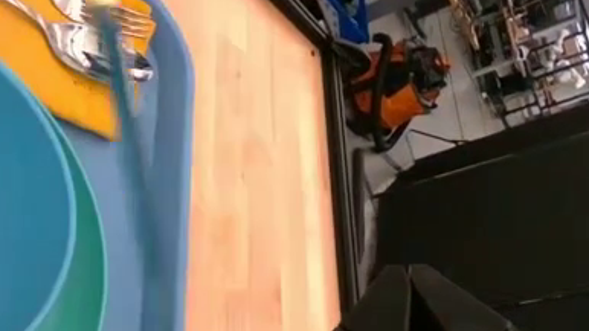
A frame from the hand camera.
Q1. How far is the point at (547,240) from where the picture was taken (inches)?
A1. ~82.8 inches.

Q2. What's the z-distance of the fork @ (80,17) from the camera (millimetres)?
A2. ~364 millimetres.

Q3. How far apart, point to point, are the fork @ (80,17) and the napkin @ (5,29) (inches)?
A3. ~2.2 inches.

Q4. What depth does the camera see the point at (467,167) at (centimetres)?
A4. ~269.6 centimetres.

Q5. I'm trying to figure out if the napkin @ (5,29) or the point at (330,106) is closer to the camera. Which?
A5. The napkin @ (5,29).

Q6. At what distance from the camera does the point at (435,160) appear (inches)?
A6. ~119.1 inches.

